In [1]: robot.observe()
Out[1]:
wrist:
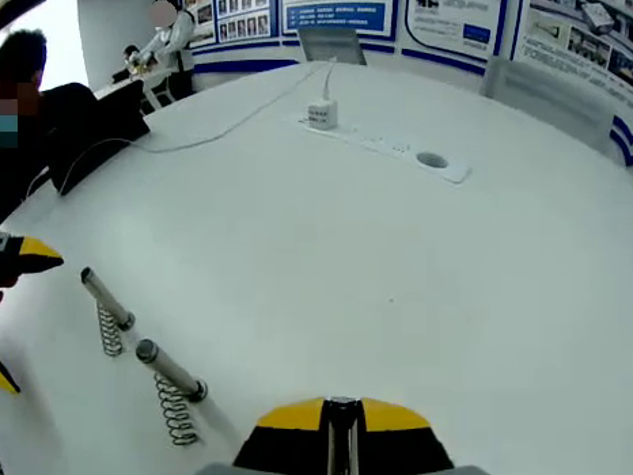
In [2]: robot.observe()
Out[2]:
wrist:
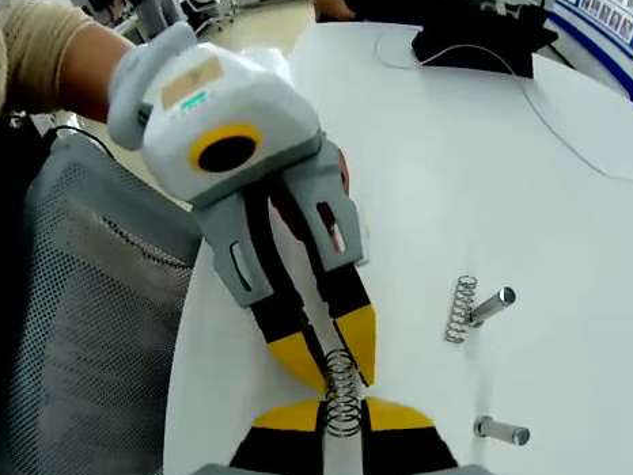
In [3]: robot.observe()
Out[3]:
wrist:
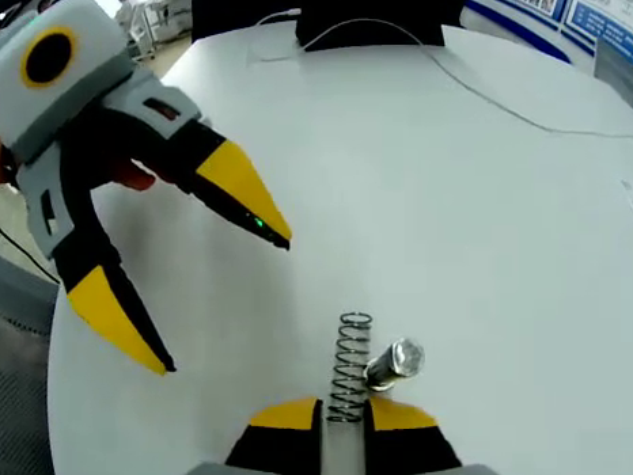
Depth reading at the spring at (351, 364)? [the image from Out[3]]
4.9 inches.
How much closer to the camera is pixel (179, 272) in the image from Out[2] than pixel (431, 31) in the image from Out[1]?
46.4 inches.
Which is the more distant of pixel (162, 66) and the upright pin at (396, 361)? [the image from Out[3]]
Pixel (162, 66).
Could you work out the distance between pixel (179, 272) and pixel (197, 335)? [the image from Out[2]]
4.4 inches.
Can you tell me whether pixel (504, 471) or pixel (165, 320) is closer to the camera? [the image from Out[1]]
Pixel (504, 471).
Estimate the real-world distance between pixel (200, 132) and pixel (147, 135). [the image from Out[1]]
6.2 inches.
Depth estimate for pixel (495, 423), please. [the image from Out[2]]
5.1 inches.
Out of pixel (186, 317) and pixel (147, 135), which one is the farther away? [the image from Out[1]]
Pixel (147, 135).
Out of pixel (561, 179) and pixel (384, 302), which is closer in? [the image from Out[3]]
Pixel (384, 302).
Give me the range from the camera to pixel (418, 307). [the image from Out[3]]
5.5 inches.
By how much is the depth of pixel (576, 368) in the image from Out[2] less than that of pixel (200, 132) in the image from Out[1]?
11.5 inches.
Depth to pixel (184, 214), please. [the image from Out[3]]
7.3 inches.
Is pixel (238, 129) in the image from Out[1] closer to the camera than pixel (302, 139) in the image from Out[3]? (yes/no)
No.
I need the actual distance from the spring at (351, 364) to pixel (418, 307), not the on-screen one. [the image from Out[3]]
1.8 inches.
